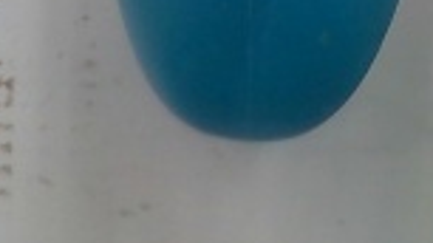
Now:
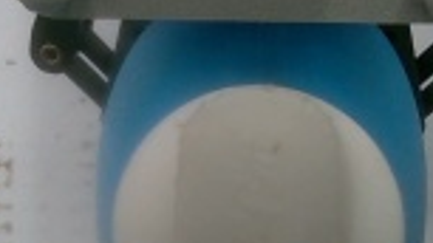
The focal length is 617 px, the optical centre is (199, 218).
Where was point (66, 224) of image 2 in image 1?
[67, 145]
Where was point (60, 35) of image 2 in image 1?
moved
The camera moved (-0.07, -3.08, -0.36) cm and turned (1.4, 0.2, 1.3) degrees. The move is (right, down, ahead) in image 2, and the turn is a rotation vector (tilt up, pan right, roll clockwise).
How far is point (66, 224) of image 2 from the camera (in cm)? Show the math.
Same point in image 1: (67, 145)
Lens distortion: small
Without the rotation = (67, 145) rotated by (-1.4, -0.2, -1.3) degrees = (64, 163)
Shift in y = 163 − 224 = -61 px
Pixels from centre = 163 − 218 = -55 px
Depth = (focal length × move down − pixels from centre × move ahead) / shift = (617 × (-3.08) − (-55) × (-0.36)) / (-61) = (-1900.36 − 19.8) / (-61) = -1920.16 / (-61) = 31.5 cm
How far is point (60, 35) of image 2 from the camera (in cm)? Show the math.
Same point in image 1: it moved, so can't triangulate
Depth by eye ≈ 13.8 cm
